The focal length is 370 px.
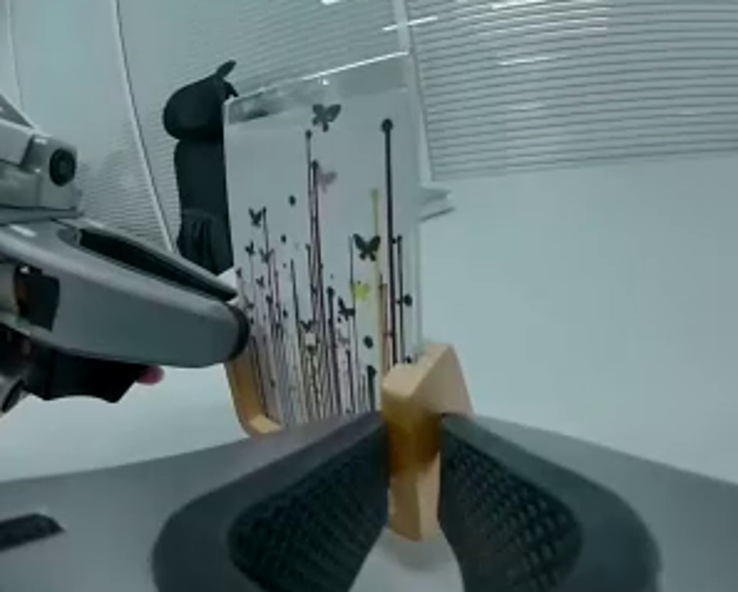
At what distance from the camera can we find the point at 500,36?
0.72 meters

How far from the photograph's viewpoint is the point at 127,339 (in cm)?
13.9

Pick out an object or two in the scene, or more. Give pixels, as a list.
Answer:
- card [324,272]

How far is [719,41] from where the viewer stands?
50.4 centimetres

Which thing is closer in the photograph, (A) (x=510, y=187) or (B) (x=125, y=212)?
(A) (x=510, y=187)

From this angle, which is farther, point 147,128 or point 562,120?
point 147,128

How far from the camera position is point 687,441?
158 mm

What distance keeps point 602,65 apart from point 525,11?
0.23 m

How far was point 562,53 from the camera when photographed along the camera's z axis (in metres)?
0.68

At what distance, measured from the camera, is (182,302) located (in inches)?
5.68

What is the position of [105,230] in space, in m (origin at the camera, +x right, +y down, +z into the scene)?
(-0.140, -0.030, 0.179)

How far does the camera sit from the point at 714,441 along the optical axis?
150 millimetres

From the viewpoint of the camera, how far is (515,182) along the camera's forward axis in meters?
0.73

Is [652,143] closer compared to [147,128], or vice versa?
[652,143]

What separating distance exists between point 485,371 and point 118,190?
1773 mm

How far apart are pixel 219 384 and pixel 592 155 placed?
894 mm

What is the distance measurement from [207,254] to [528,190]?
0.78 metres

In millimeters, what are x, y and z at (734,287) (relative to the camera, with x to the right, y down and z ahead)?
(325, 5, 245)
